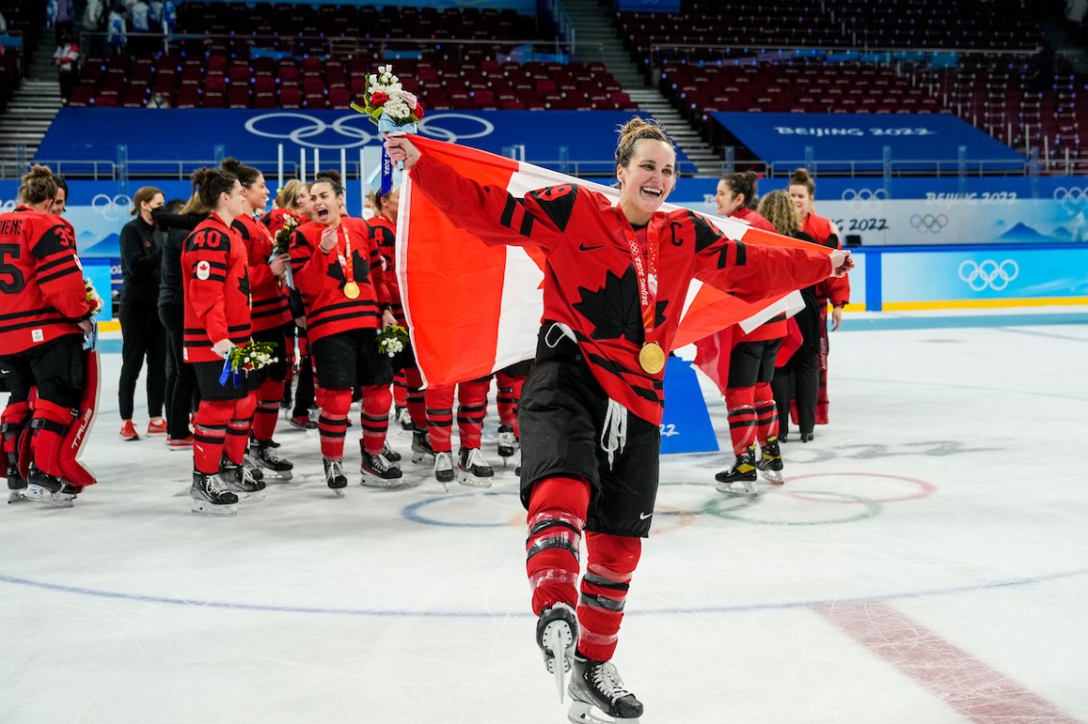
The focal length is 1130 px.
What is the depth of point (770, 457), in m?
5.766
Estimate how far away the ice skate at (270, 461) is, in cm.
617.6
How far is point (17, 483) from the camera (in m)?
5.570
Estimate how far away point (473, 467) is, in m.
5.879
